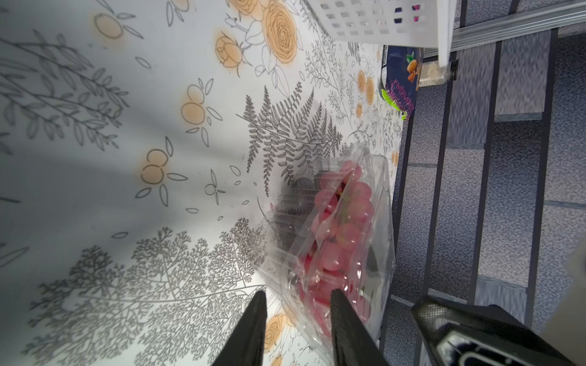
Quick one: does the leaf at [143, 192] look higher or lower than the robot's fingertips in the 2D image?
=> higher
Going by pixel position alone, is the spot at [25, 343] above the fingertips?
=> no
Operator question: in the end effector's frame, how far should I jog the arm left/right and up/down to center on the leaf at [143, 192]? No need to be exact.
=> left by 7 centimetres, then up by 4 centimetres
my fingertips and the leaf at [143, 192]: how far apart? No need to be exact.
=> 9 centimetres
